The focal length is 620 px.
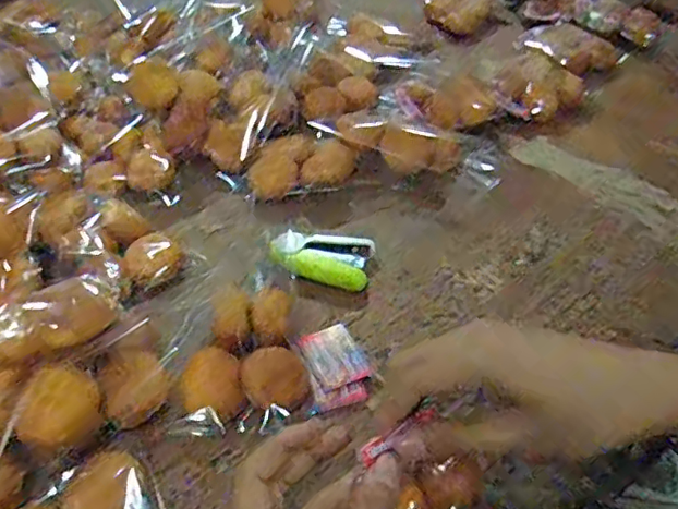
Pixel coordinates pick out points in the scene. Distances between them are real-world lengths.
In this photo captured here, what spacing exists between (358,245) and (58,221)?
0.27 meters

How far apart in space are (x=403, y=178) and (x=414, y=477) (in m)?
0.34

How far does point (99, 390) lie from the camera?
409mm

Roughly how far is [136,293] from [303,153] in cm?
21.7

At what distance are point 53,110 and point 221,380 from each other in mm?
397

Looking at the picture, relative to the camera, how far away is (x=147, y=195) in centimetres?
60.8

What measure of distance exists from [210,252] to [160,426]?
18.2 centimetres

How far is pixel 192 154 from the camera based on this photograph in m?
0.63

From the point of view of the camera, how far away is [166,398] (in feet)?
1.37

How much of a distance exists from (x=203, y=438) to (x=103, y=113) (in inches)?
17.15

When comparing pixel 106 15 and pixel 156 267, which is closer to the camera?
pixel 156 267

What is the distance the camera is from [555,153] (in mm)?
643

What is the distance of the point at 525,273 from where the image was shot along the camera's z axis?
518 millimetres

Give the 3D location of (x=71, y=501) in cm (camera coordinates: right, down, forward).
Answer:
(-16.0, 14.8, 36.6)

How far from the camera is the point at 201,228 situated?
57.8 centimetres

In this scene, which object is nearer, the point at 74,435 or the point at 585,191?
the point at 74,435

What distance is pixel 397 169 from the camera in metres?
0.60

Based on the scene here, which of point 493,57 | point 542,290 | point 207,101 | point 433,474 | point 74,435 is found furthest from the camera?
point 493,57

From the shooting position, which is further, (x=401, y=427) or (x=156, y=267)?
(x=156, y=267)

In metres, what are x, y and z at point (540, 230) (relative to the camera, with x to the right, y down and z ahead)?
(0.179, -0.021, 0.559)

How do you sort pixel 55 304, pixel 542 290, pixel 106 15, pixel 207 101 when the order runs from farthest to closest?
pixel 106 15 → pixel 207 101 → pixel 542 290 → pixel 55 304

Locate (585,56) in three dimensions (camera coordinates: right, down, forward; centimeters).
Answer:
(30.2, -24.3, 77.0)

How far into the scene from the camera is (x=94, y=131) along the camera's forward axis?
0.67 metres
